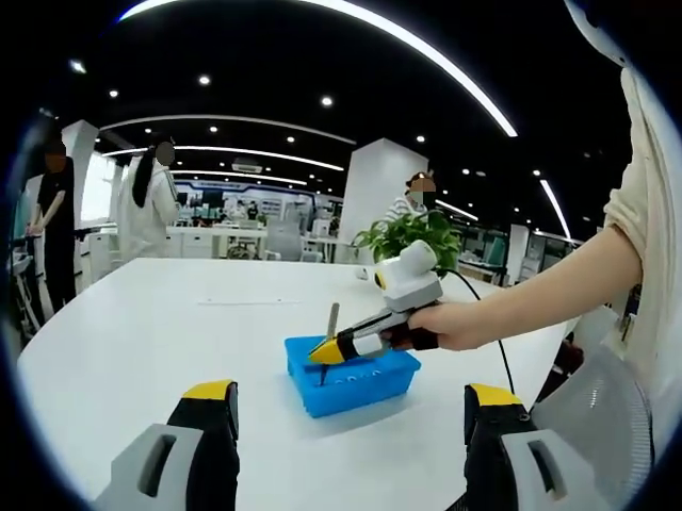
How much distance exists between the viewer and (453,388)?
320 mm

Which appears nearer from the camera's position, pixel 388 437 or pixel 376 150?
pixel 388 437

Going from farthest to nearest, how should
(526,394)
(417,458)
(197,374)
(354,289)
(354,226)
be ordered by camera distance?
(354,226) > (354,289) > (526,394) > (197,374) > (417,458)

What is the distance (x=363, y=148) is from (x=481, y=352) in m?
3.784

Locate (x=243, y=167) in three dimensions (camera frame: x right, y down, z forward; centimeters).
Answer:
(-252.7, -249.9, 422.6)

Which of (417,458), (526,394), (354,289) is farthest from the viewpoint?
(354,289)

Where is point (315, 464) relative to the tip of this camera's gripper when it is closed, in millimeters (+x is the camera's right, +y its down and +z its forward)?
(-42, 128, 48)

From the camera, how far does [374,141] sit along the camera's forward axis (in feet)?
10.621

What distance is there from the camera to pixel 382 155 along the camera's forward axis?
2955 mm

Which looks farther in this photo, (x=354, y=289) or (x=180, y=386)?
(x=354, y=289)

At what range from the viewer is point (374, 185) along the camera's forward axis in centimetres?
310.1

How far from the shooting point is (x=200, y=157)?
12.732 feet

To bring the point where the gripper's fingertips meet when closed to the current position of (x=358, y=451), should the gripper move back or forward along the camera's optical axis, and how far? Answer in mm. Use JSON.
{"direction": "forward", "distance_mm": 74}

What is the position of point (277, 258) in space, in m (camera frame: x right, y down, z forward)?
(-0.730, -0.182, 2.044)

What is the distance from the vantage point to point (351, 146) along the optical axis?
3.842 m

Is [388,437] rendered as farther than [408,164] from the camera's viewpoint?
No

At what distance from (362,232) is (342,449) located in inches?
30.30

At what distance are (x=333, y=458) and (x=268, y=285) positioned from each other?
612mm

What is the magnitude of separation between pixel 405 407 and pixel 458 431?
3.36 inches

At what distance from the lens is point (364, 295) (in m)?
0.787

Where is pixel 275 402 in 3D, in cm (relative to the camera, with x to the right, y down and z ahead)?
(-10.1, 16.0, 24.2)

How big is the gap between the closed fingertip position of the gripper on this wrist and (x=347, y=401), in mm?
161

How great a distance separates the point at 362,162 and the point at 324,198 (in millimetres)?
1634

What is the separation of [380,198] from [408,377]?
10.144 ft

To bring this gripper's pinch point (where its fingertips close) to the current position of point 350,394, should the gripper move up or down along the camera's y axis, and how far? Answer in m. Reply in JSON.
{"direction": "down", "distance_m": 0.081}

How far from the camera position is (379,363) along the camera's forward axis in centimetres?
36.9

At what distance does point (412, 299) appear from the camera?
0.247 m
